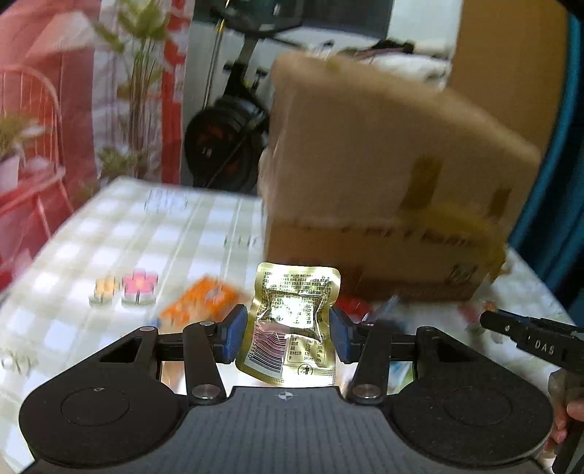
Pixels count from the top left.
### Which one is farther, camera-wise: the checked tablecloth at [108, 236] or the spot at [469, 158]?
The checked tablecloth at [108, 236]

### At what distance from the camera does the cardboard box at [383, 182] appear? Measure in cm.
21.6 cm

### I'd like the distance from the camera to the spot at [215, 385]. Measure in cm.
6.2 cm

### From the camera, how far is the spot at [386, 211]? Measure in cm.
23.3 cm

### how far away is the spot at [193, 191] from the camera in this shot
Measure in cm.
46.1 cm

